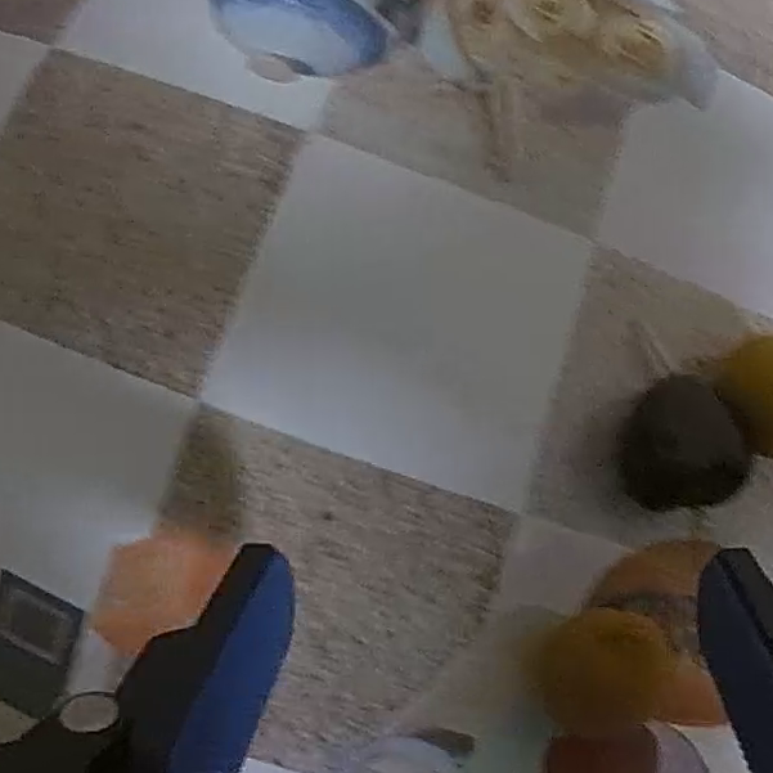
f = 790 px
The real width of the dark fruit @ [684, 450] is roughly 25 mm.
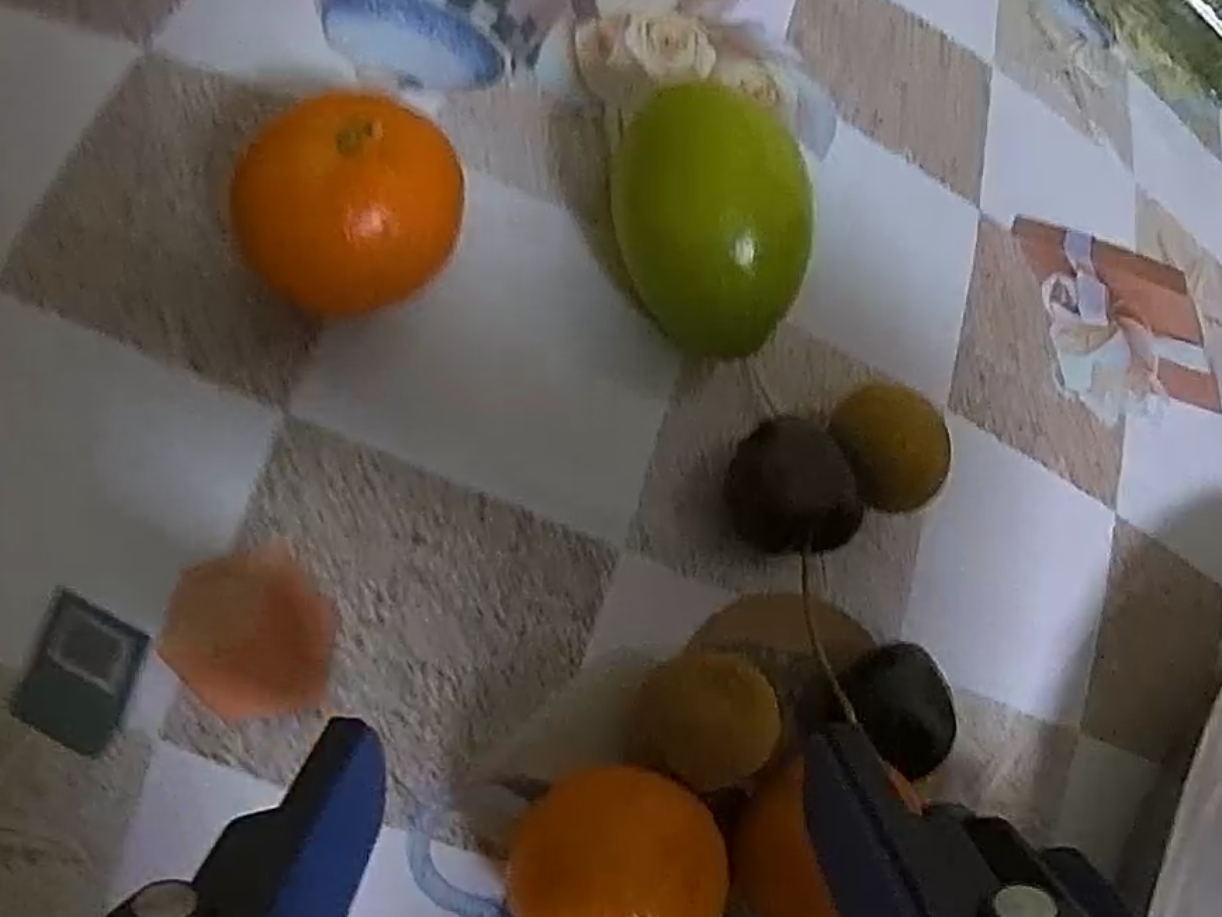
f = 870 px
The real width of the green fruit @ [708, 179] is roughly 36 mm.
